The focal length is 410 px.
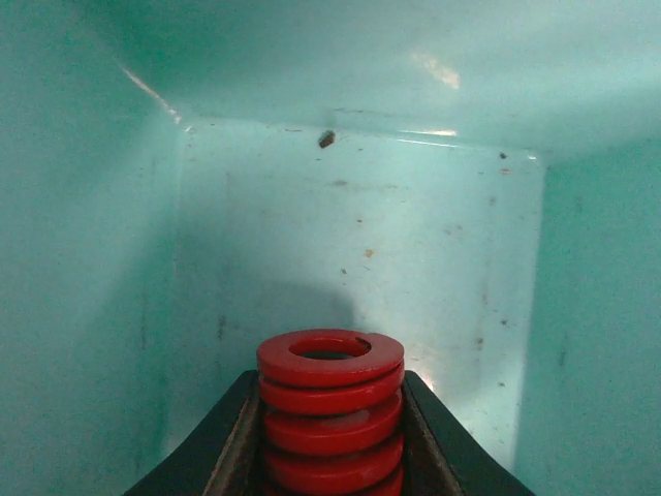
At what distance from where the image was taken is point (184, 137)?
0.093m

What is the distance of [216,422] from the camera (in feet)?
0.229

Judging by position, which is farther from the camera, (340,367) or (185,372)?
(185,372)

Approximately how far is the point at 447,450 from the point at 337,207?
0.058 m

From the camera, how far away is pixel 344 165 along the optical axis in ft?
0.319

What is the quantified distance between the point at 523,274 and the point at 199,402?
0.286 ft

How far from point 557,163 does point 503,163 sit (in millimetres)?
14

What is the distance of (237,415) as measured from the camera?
0.238ft

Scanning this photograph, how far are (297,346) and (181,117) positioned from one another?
0.059 metres

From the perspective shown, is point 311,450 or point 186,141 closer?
point 311,450

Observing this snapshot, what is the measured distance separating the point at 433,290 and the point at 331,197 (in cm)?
3.4

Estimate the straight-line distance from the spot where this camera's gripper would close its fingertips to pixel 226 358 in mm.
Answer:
27

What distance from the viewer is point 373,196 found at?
98 millimetres

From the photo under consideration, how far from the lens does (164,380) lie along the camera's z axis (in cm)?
9.7

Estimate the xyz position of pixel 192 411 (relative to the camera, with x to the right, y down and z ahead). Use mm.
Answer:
(-33, 39, 99)

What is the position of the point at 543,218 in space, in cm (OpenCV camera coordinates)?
(5.5, -0.9, 10.3)

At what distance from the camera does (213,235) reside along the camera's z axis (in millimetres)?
96

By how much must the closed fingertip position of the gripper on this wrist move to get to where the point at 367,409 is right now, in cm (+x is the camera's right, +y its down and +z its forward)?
(0.7, -0.4, -1.6)

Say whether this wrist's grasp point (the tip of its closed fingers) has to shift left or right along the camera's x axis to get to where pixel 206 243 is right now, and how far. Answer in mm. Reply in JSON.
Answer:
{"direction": "left", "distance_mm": 30}

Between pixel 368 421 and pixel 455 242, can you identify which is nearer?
pixel 368 421

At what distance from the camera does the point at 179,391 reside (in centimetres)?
9.8

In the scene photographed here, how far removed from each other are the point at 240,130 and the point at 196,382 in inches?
2.41

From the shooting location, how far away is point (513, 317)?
0.104 metres

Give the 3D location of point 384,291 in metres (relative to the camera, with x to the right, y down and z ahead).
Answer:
(0.014, 0.010, 0.100)
